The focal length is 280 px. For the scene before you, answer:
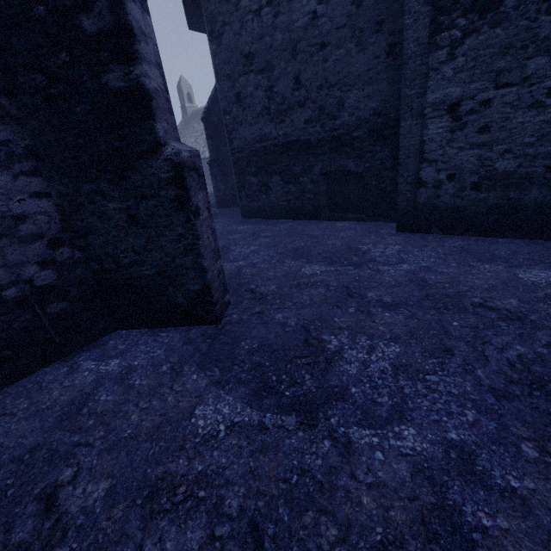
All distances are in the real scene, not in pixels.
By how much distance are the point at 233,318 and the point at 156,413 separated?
1639mm

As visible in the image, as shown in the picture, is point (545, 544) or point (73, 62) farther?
point (73, 62)

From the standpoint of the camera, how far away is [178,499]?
1.92 meters

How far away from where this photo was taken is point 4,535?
1.87 m

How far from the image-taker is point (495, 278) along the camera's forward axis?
4.06 m

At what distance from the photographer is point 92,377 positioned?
3256mm

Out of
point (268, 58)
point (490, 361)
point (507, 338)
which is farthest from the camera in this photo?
point (268, 58)

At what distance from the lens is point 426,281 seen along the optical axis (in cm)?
427

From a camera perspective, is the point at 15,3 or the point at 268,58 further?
the point at 268,58

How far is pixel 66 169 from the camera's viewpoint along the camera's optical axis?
3.24m

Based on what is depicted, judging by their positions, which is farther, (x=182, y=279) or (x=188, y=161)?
(x=182, y=279)

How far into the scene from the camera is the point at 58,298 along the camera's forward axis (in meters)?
3.57

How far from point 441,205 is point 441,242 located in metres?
0.84

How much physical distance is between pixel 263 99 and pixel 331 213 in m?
3.96

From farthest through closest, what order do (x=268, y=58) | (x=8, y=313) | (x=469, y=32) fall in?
1. (x=268, y=58)
2. (x=469, y=32)
3. (x=8, y=313)

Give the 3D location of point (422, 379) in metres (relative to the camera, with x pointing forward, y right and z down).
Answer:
(2.58, 1.37, 0.97)

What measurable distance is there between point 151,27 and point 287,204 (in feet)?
21.4

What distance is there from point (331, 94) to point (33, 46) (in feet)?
20.4

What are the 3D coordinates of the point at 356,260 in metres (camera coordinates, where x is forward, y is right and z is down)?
(5.40, 1.60, -0.30)

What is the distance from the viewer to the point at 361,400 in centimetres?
246

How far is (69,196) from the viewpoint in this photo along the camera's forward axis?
133 inches

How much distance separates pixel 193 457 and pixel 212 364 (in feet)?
3.53

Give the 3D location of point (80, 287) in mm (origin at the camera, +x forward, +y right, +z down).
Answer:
(3730, -2640, 157)
